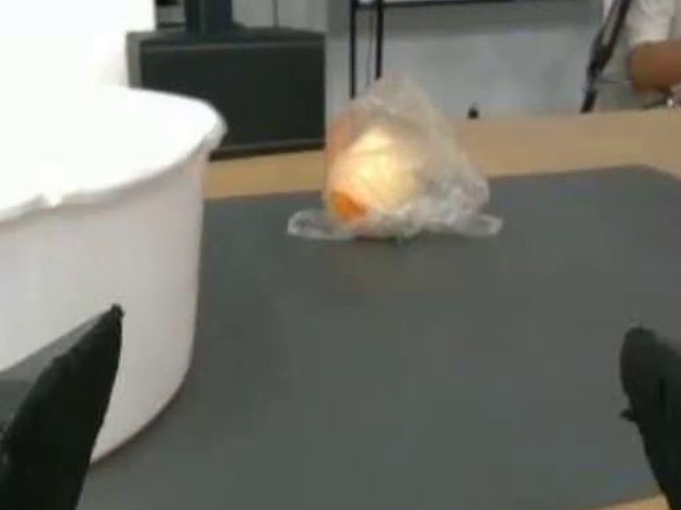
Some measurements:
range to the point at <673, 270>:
466 mm
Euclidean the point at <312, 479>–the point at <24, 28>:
676 mm
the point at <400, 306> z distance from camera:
413 mm
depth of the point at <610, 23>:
2302 mm
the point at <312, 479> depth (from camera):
276 mm
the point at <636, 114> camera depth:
979 mm
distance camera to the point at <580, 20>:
3440 mm
